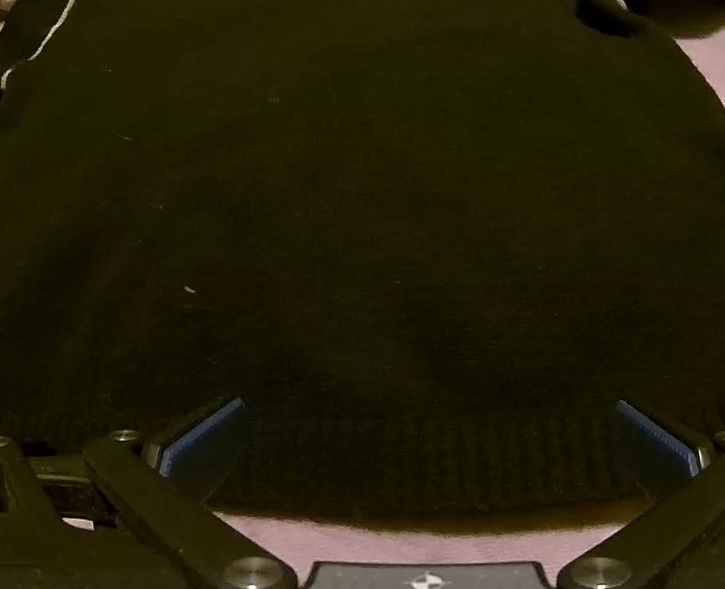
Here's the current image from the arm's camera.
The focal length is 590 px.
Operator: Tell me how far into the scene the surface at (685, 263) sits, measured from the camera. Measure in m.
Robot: It's roughly 0.242 m from the lens.
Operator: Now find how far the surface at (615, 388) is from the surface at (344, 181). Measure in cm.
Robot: The distance is about 17.3 cm.
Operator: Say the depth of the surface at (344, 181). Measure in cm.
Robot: 30.7 cm.
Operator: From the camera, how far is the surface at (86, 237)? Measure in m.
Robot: I'd say 0.320 m.
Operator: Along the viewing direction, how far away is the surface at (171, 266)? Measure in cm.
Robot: I'd say 29.4 cm.
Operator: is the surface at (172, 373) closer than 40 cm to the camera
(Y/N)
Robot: Y
